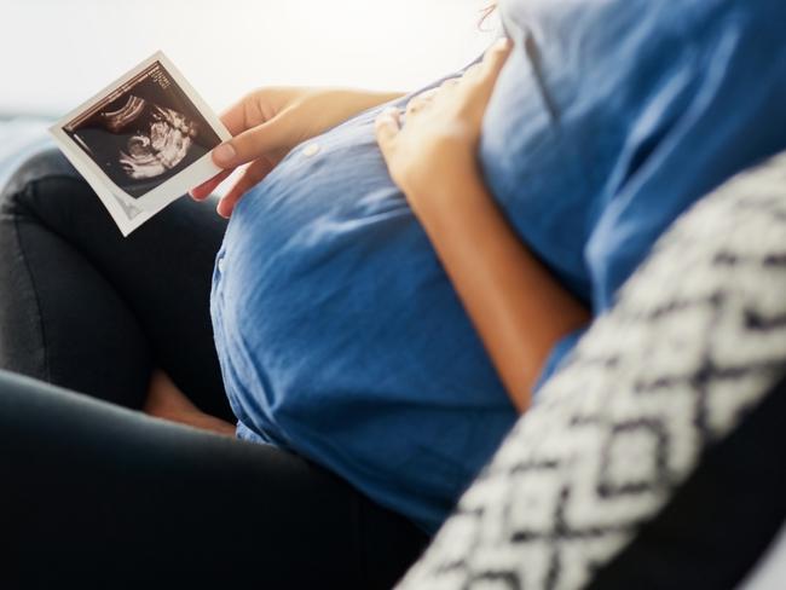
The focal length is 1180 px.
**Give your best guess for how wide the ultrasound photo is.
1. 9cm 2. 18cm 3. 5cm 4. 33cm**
1

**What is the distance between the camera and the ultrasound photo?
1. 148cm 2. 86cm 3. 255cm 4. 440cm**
2

